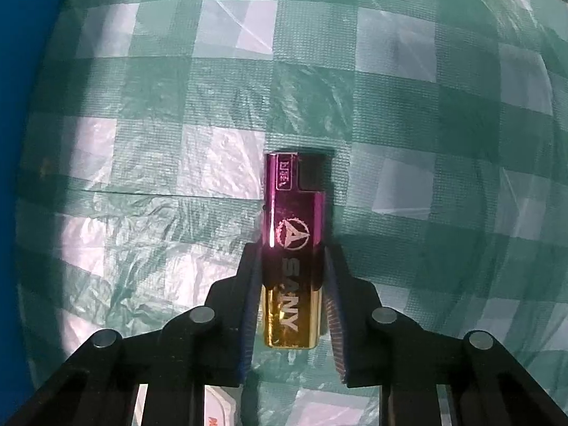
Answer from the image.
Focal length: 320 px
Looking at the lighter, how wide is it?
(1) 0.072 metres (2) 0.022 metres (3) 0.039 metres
2
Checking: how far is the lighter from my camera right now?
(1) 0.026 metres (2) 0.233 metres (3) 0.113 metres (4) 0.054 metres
3
